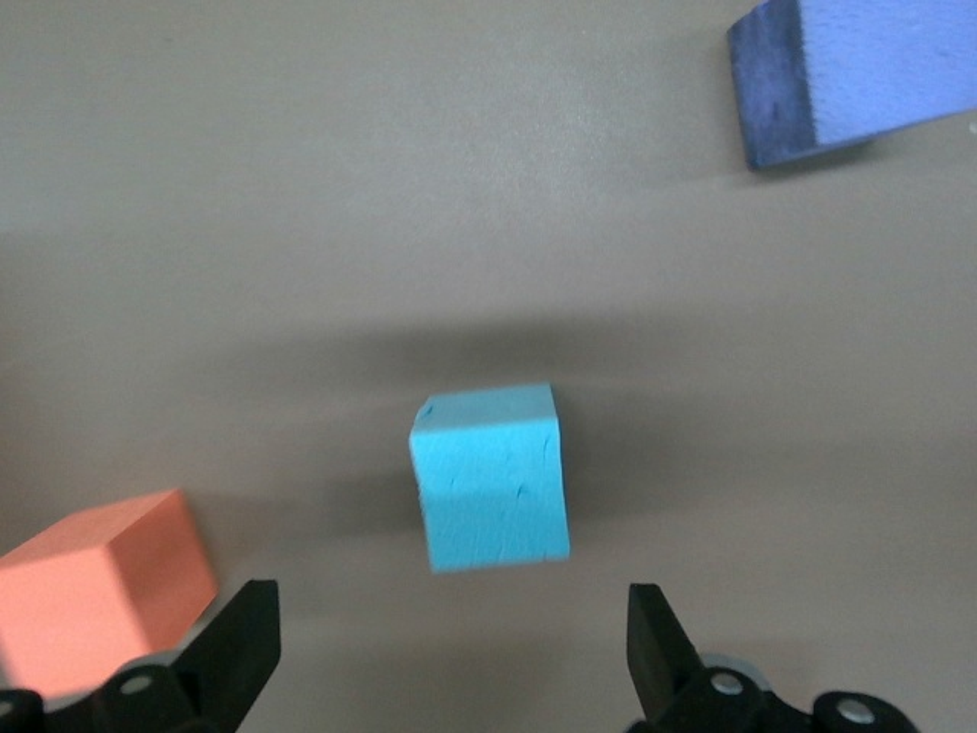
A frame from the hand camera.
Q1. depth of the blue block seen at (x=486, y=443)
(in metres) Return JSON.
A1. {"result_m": 0.229}

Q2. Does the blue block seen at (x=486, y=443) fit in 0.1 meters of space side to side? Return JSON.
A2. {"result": true}

